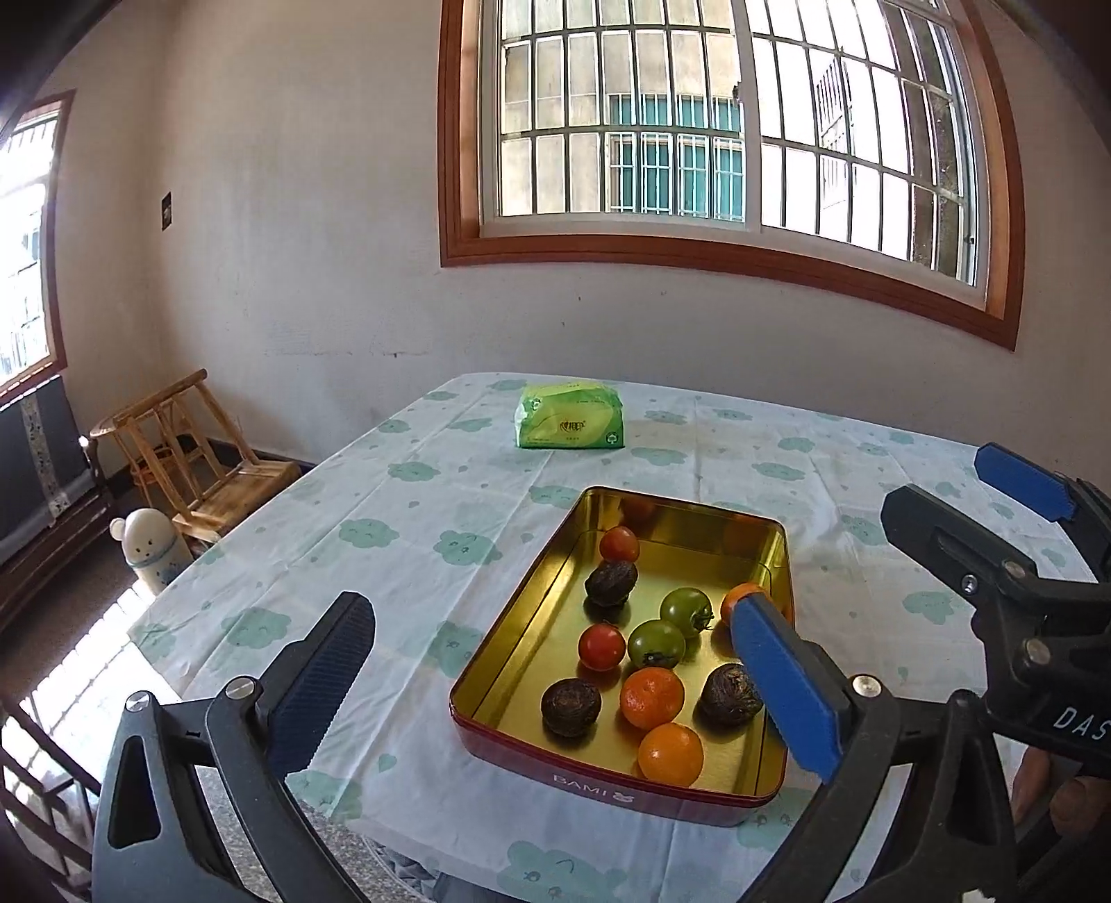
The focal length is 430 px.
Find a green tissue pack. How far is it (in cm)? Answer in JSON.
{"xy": [569, 415], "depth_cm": 52.6}
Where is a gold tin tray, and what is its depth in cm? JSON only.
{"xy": [703, 547], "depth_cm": 35.7}
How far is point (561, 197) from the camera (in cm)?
103.0
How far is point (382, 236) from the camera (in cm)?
100.8
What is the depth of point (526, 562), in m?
0.36
